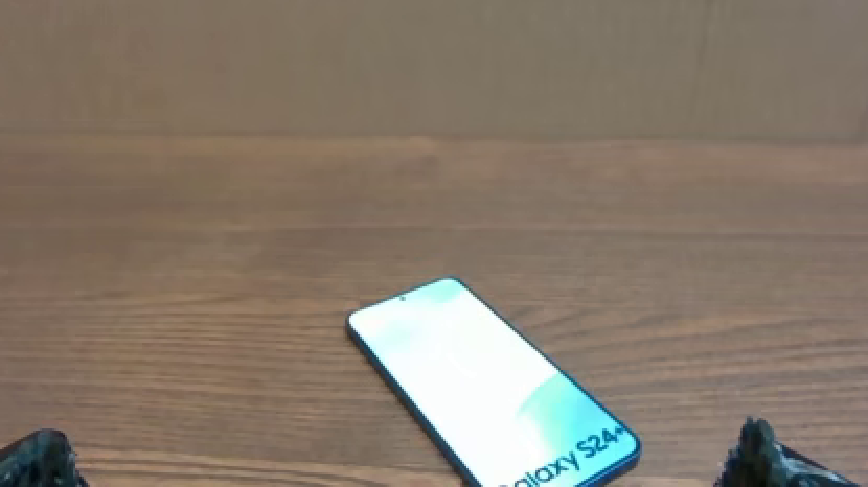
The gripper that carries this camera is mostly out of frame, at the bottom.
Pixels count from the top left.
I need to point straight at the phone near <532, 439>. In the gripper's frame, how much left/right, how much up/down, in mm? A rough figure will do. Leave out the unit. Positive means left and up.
(-55, -148)
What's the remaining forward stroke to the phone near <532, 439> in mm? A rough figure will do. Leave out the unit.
163
